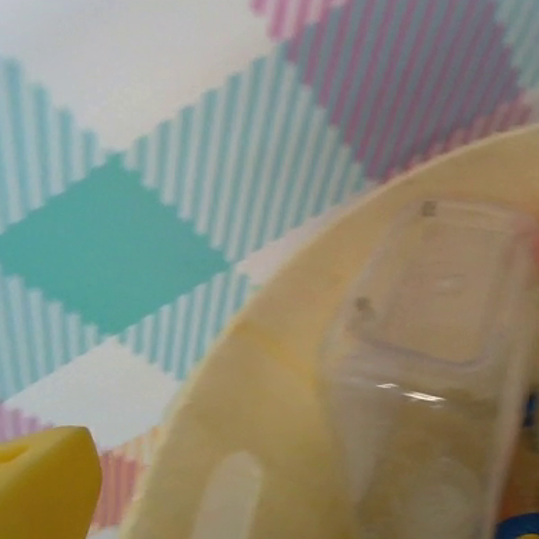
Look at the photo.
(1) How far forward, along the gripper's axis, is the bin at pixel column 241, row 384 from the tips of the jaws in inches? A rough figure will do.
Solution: 4
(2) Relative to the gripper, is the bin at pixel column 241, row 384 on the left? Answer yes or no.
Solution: Yes.
